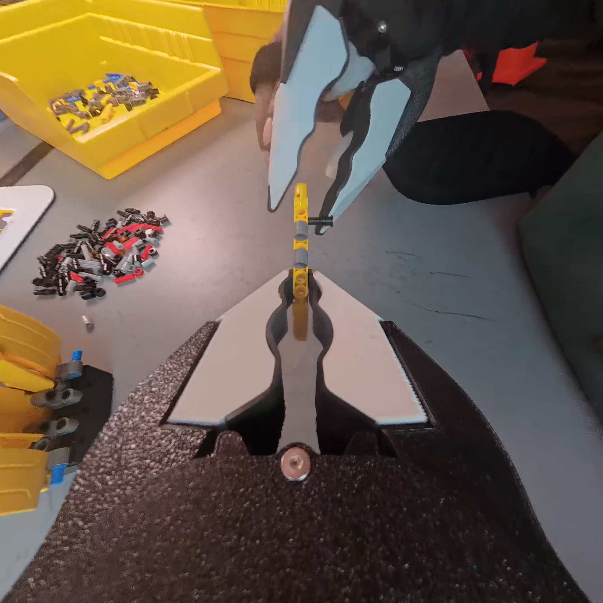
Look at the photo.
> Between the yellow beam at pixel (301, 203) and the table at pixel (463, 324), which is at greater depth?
The table.
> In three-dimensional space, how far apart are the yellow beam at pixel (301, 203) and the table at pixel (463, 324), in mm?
About 147 mm.
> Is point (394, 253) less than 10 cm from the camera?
No.
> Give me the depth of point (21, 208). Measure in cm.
About 29 cm.
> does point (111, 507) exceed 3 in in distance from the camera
No.
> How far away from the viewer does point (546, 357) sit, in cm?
About 18 cm.
